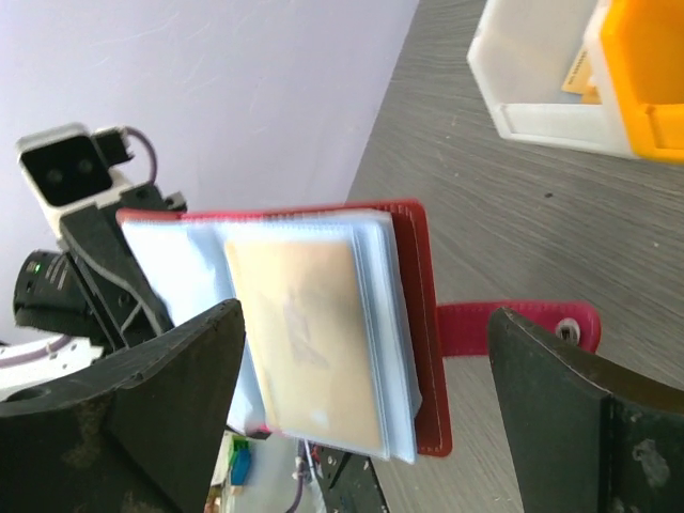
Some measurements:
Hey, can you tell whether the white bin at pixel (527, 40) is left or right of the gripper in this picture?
Right
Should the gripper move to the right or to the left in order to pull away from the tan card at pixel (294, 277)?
Right
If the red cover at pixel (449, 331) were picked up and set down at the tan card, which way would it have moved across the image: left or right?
Left
